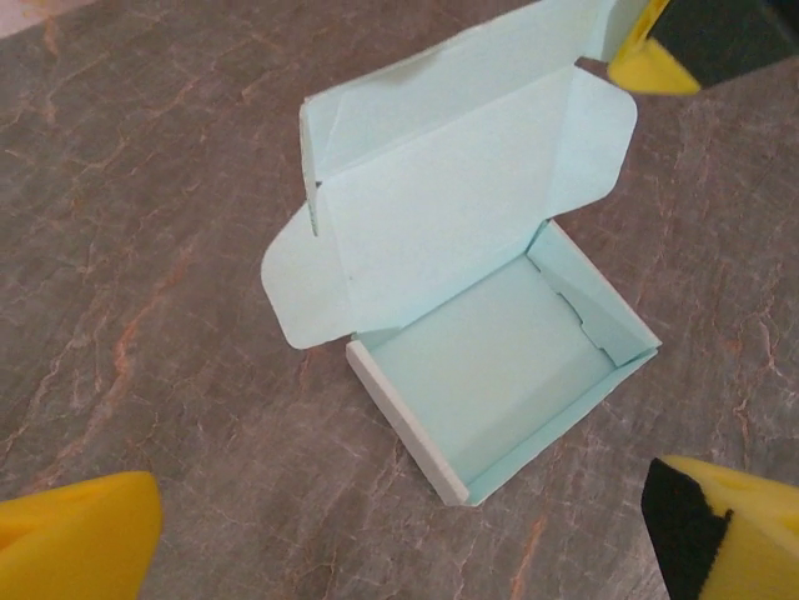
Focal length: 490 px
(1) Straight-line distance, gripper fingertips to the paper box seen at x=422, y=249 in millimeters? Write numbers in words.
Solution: one hundred sixty-nine millimetres
